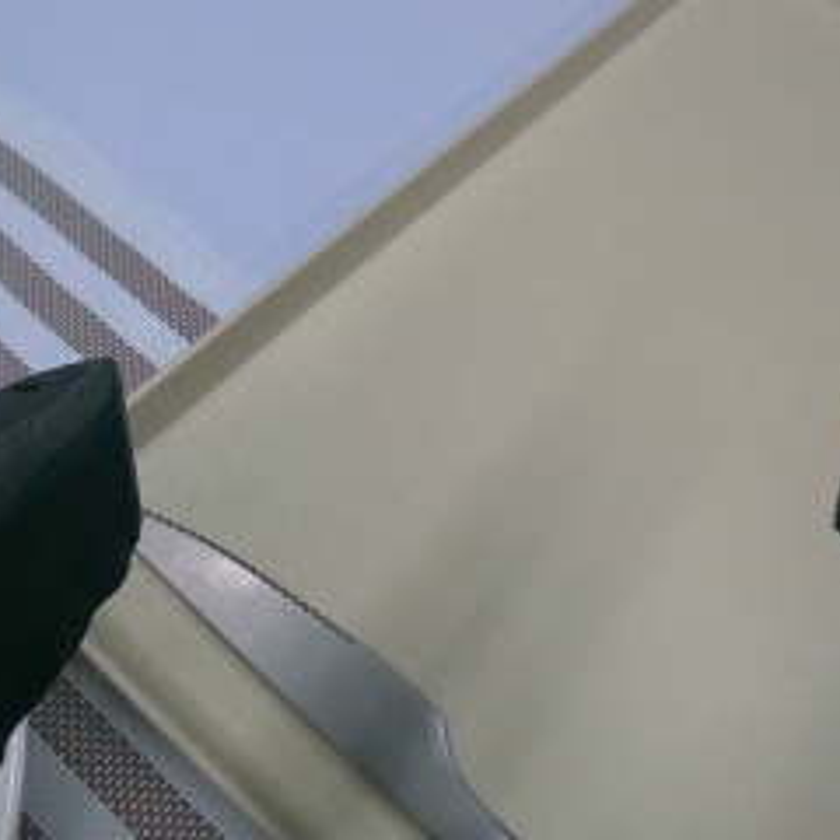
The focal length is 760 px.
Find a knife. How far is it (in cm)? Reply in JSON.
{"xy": [365, 708], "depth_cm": 17.6}
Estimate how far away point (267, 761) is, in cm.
16.7
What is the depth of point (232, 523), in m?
0.19
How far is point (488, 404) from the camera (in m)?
0.22
